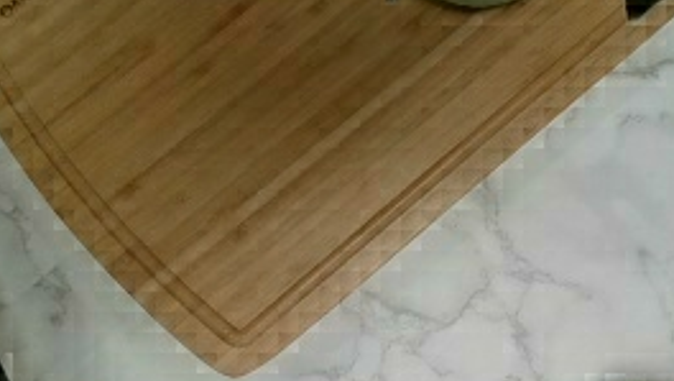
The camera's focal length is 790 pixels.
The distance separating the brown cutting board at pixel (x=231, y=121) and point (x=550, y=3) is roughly 0.198 metres.
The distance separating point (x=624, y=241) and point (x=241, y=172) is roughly 0.227 metres.
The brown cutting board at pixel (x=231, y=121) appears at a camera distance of 0.455 metres.
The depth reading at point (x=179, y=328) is 0.448 metres.
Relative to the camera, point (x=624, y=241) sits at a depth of 0.460 metres.
